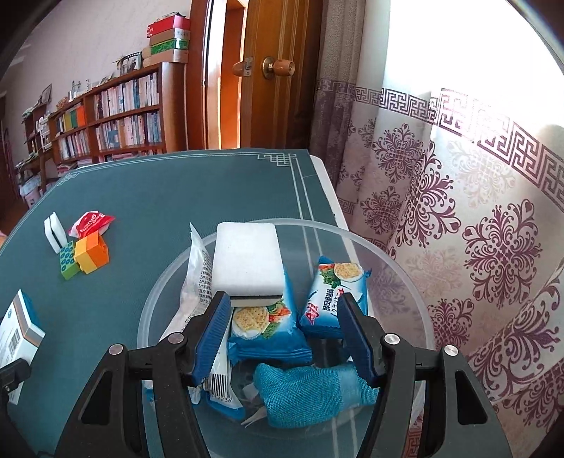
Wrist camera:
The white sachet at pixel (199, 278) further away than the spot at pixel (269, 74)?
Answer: No
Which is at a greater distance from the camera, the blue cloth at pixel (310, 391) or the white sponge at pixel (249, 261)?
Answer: The white sponge
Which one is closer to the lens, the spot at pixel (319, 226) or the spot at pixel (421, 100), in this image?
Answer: The spot at pixel (319, 226)
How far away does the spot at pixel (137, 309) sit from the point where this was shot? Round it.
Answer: 0.17 m
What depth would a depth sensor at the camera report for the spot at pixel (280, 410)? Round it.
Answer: 0.09 m
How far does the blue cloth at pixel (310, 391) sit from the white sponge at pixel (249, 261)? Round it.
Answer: 0.09 m
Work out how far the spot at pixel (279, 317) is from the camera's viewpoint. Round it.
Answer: 0.13 m
